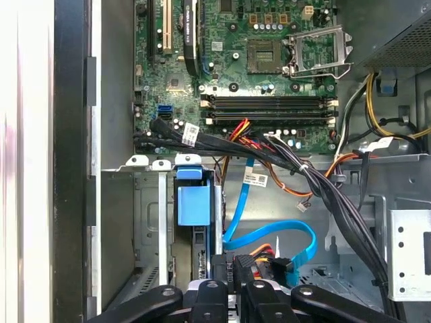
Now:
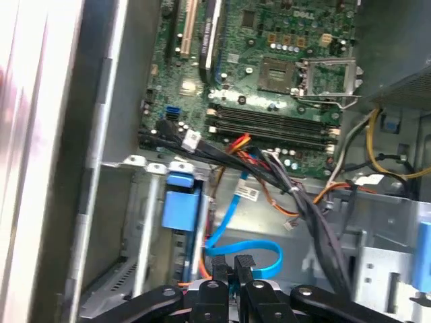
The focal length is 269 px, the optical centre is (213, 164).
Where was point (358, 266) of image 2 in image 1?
[388, 233]
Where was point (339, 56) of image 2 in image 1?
[323, 26]
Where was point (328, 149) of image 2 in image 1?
[329, 121]
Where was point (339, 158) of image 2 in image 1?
[342, 129]
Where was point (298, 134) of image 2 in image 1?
[296, 112]
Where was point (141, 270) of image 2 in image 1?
[162, 276]
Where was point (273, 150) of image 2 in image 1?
[274, 132]
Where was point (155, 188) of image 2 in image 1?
[163, 187]
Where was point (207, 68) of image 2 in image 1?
[194, 57]
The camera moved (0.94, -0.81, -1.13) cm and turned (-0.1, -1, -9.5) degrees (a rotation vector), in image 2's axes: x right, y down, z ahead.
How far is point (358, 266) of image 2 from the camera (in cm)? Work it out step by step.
Match in image 1: (388, 233)
Lens distortion: small
With the camera's turn undone = (388, 233) rotated by (0.1, 1, 9.5) degrees = (381, 262)
Shift in x = 381 − 358 = 23 px
Pixels from centre = 381 − 213 = 168 px
Depth = (focal length × move right − pixels from centre × move ahead) / shift = (269 × 0.94 − 168 × (-1.13)) / 23 = (252.86 − (-189.84)) / 23 = 442.7 / 23 = 19.2 cm
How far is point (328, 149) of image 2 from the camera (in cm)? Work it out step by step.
Match in image 1: (329, 121)
Lens distortion: small
With the camera's turn undone = (329, 121) rotated by (0.1, 1, 9.5) degrees = (340, 140)
Shift in x = 340 − 328 = 12 px
Pixels from centre = 340 − 213 = 127 px
Depth = (focal length × move right − pixels from centre × move ahead) / shift = (269 × 0.94 − 127 × (-1.13)) / 12 = (252.86 − (-143.51)) / 12 = 396.37 / 12 = 33.0 cm
